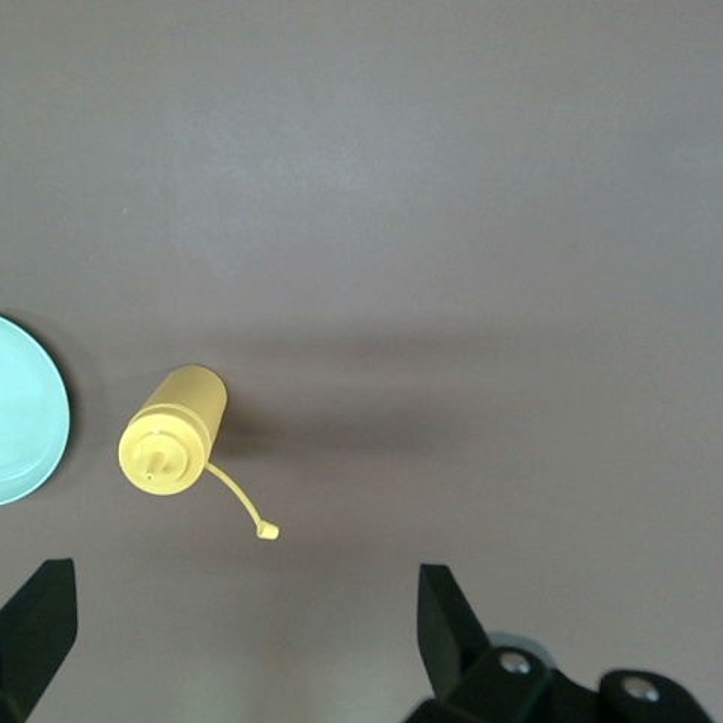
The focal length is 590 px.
Question: How far ahead of your fingertips is the yellow bottle at <169, 437>, counting only the way the gripper faces?
Answer: Approximately 0.242 meters

Question: If the gripper were to line up with the yellow bottle at <169, 437>, would it shift left or right?
Answer: Left

